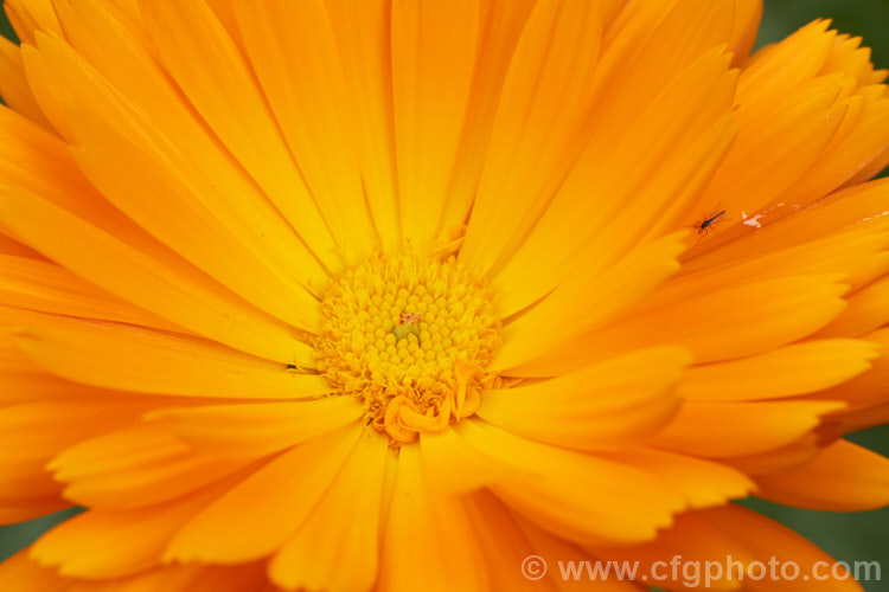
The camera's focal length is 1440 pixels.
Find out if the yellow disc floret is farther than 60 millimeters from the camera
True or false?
true

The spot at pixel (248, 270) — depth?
116 millimeters

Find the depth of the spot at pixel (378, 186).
126 millimeters

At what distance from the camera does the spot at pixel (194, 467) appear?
92 millimeters

